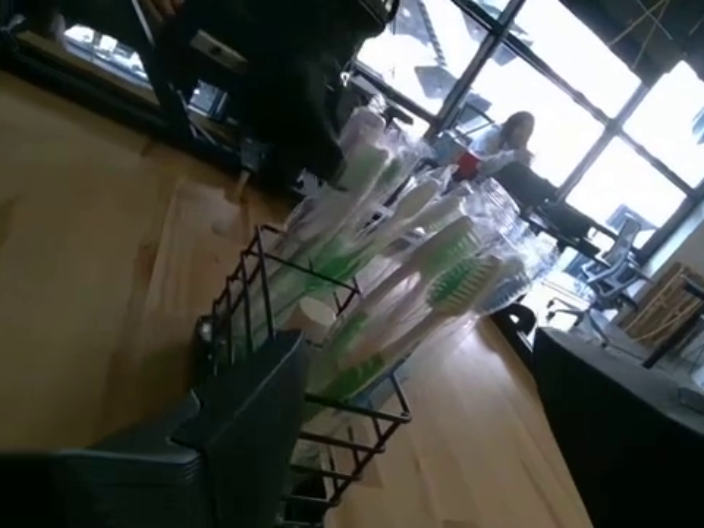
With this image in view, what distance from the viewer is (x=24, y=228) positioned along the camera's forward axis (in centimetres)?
34.8

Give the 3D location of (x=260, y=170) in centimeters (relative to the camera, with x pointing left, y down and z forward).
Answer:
(12.3, -12.6, 65.3)

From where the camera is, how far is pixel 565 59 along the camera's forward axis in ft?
12.02

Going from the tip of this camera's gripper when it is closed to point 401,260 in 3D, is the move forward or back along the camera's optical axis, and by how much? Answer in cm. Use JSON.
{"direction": "forward", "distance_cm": 9.6}

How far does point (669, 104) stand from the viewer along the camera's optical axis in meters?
3.85

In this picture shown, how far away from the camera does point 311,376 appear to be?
0.738ft

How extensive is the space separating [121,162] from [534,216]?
2.79 metres

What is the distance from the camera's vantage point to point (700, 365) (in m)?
3.37

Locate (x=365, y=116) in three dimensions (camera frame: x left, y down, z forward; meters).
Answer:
(-0.008, -0.082, 0.265)

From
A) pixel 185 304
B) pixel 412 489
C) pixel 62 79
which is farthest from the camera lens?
pixel 62 79

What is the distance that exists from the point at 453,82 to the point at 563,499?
12.114 feet

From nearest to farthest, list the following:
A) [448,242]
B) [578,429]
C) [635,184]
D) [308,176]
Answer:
[578,429]
[448,242]
[308,176]
[635,184]

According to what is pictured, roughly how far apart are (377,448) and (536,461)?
0.999 ft

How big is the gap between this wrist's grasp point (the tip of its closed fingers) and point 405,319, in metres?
0.09

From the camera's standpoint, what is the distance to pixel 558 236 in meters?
2.98

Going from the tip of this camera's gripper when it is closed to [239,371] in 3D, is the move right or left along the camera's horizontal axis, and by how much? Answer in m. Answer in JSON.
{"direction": "left", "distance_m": 0.037}

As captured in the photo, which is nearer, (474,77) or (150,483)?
(150,483)

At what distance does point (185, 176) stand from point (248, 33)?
32.9 cm

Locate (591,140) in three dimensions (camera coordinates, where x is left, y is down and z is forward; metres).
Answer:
(-2.049, -1.060, 3.916)

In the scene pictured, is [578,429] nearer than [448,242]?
Yes

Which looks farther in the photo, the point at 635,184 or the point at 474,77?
the point at 635,184

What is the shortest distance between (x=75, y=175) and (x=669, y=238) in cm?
506.5

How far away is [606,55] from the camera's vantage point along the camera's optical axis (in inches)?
144.20

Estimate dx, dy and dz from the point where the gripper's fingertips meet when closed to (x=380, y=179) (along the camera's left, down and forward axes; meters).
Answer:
(0.002, -0.064, 0.145)

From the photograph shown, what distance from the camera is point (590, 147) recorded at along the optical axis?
12.917 ft

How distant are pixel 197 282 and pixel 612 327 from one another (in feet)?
14.29

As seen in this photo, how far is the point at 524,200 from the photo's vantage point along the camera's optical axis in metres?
2.84
